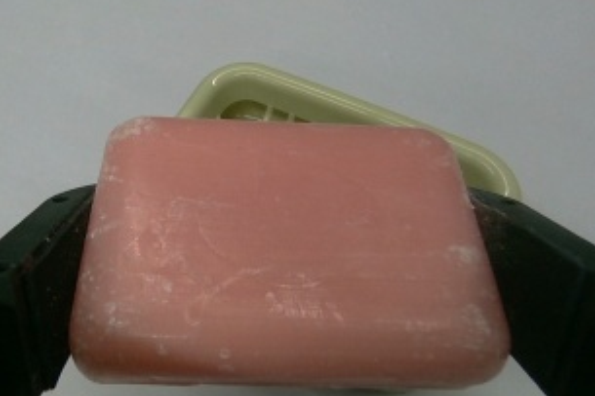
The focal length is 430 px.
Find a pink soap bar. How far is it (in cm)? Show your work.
Position in the image: (285, 262)
Edge pixels: (86, 248), (486, 257)
Apparent span = √((486 − 86)² + (257 − 248)²) = 400 px
True span ≈ 7.0 cm
Depth = focal length × true span ÷ apparent span = 430 × 7.0 ÷ 400 = 7.5 cm
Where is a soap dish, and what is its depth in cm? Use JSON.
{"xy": [248, 90], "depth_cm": 17.3}
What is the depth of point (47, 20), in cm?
24.3
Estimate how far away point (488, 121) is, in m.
0.185
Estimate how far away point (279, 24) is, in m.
0.223
